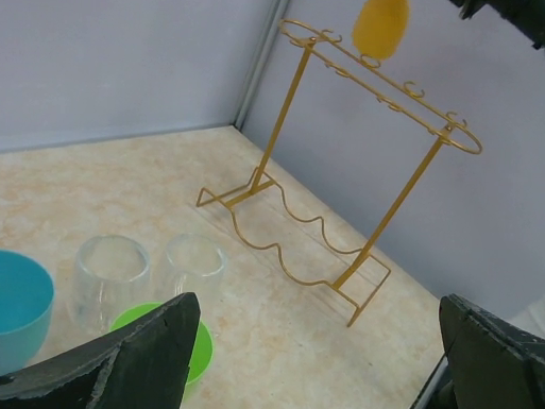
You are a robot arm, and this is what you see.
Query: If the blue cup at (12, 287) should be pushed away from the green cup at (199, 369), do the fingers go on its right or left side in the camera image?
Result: right
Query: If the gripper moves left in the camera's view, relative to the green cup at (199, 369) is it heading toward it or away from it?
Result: toward it
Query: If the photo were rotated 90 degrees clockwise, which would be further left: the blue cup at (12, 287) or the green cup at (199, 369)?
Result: the green cup
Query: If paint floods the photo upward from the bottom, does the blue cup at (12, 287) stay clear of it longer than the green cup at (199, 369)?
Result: yes
